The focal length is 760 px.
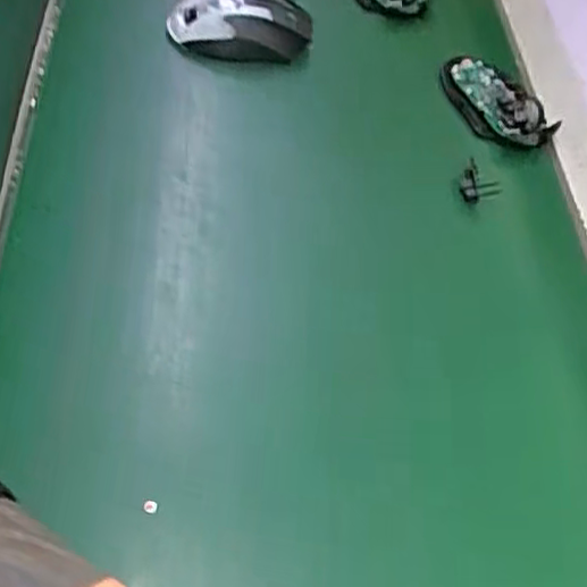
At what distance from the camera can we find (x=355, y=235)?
0.78 metres

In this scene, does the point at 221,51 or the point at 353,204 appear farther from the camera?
the point at 353,204

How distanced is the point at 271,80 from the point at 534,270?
0.32 meters

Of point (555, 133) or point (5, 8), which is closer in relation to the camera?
point (5, 8)

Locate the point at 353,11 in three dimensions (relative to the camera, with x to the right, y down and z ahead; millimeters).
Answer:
(53, -248, 675)

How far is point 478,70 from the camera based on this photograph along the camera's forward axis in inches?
26.31

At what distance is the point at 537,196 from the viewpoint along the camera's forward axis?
2.223ft

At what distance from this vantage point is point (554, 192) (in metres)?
0.67

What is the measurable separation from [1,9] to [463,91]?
370mm

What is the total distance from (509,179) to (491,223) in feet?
0.25

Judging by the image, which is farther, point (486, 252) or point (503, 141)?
point (486, 252)

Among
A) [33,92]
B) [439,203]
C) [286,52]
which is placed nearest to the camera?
[33,92]

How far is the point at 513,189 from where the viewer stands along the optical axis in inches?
26.28

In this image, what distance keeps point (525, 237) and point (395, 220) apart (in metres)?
0.12

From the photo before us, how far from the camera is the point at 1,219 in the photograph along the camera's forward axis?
49.3 cm

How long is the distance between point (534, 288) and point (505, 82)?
221 mm

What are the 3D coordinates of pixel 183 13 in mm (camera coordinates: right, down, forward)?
(-89, -226, 616)

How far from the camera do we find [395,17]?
71.5 centimetres

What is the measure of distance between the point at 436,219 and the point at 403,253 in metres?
0.06

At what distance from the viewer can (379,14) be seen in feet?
2.37

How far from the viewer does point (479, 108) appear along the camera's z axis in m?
0.64

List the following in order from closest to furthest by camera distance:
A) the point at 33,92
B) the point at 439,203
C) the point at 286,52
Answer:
the point at 33,92
the point at 286,52
the point at 439,203

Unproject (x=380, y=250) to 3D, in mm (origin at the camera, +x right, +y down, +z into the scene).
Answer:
(90, -45, 790)
